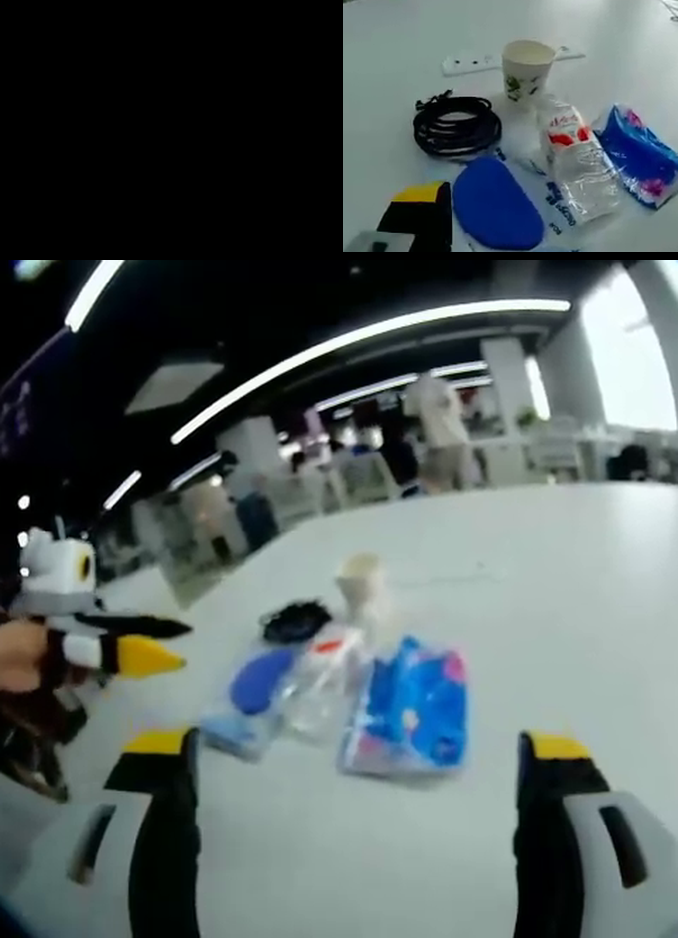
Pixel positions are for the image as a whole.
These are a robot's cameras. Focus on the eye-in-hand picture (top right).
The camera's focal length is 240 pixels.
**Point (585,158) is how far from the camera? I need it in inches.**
9.0

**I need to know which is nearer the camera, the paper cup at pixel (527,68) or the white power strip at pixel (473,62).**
paper cup

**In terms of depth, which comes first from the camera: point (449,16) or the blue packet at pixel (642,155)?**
blue packet at pixel (642,155)

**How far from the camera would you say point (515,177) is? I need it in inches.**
10.2

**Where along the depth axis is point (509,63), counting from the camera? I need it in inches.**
11.5

